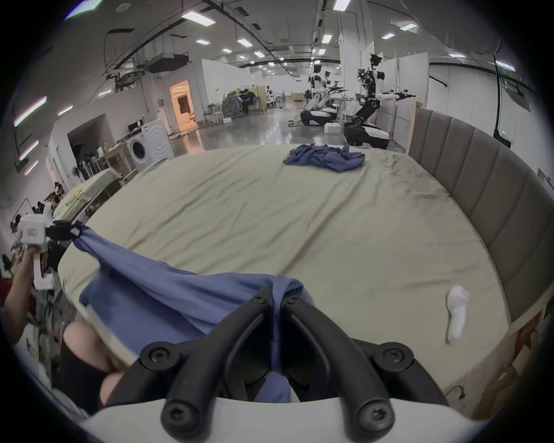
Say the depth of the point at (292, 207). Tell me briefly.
466 millimeters or so.

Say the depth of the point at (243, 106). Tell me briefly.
5668 millimeters or so.

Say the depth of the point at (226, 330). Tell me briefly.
64 millimeters or so.

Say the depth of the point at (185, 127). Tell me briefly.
6104 millimeters or so.

